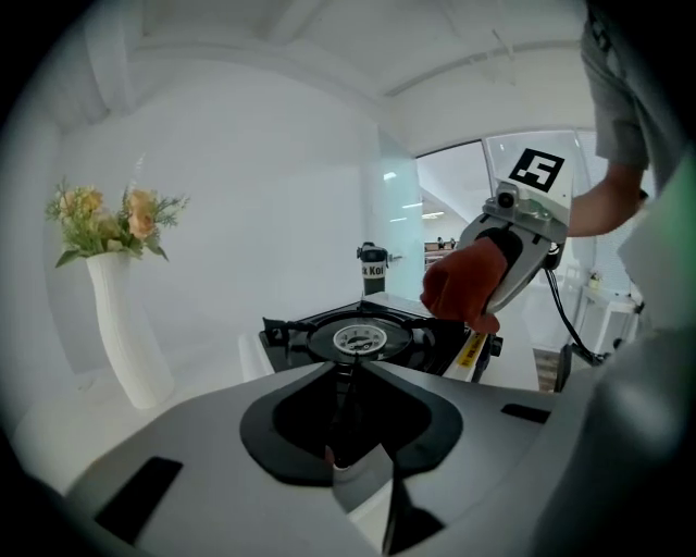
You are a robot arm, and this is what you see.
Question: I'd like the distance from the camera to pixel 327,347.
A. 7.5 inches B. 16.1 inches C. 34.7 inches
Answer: A.

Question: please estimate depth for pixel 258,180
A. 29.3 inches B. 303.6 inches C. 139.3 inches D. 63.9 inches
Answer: A.

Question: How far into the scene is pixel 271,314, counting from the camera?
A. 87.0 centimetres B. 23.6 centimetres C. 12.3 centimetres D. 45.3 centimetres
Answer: A.

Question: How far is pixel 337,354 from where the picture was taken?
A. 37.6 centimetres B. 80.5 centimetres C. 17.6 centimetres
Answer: C.

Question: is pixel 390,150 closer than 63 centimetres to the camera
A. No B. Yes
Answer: A.

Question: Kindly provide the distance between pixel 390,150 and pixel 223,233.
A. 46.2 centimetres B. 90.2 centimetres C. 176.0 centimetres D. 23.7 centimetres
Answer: C.

